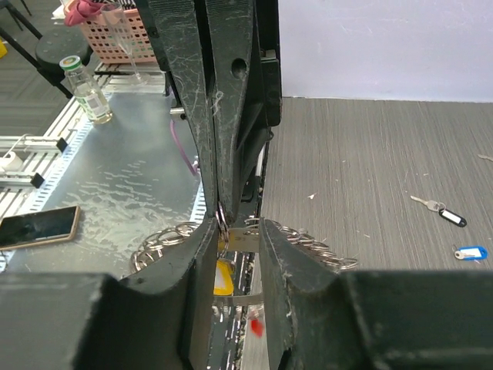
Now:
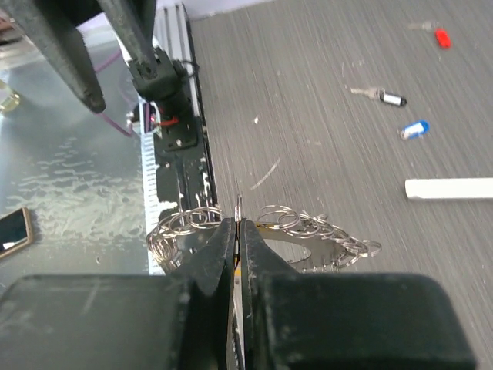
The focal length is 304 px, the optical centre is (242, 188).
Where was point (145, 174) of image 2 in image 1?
[194, 213]
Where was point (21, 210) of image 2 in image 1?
[74, 207]
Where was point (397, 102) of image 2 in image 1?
[456, 221]
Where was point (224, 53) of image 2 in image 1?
[298, 130]
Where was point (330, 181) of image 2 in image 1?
hidden
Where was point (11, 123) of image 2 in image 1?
[97, 134]
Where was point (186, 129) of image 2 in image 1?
[245, 184]
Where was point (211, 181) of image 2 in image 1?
hidden
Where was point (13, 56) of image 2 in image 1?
[120, 84]
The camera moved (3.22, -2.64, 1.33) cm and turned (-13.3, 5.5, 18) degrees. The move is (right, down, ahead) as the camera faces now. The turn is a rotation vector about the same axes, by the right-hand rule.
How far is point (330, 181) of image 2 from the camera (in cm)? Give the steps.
Same point in image 1: hidden, so can't triangulate
Estimated depth ≈ 52.8 cm
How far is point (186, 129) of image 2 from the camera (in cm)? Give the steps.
Same point in image 1: (245, 184)
Lens distortion: small
Without the rotation = (245, 184) rotated by (13.3, -5.5, -18) degrees = (203, 117)
Parallax in x = 203 - 186 = 17 px
Pixels from centre = 203 - 242 = -39 px
Depth = (focal length * move right - pixels from centre * move ahead) / parallax = (304 * 3.22 - (-39) * 1.33) / 17 = (978.88 - (-51.87)) / 17 = 1030.75 / 17 = 60.6 cm
